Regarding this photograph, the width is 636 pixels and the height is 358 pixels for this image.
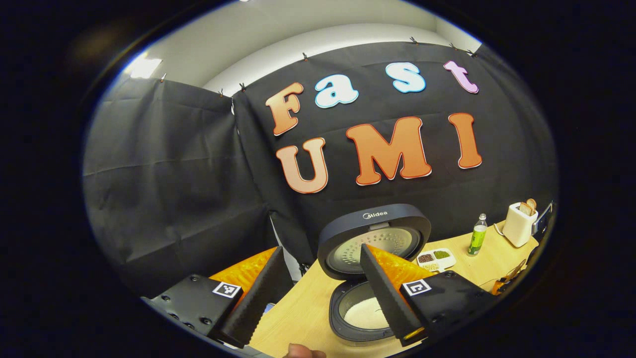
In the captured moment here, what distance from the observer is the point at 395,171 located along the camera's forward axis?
0.649 metres

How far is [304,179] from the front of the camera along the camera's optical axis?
2.938 feet

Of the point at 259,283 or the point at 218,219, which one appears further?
the point at 218,219

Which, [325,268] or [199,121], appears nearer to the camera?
[325,268]

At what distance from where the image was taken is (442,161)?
545 mm

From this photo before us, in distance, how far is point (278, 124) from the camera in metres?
0.899

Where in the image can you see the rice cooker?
[357,303]

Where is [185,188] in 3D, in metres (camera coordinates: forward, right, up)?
(0.536, -0.608, -0.047)

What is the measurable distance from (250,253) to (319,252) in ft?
2.603

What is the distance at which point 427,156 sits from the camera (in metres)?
0.574

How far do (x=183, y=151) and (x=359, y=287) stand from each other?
0.933 metres

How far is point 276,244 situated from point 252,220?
12.89 inches

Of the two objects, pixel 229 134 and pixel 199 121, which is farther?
pixel 229 134

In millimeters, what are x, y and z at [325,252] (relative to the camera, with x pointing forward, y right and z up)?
(256, 12, -148)

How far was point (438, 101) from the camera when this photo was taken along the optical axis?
48.3 cm

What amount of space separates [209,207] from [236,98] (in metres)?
0.945

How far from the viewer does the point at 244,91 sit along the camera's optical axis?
0.965m

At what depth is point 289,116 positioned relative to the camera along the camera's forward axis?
0.853m
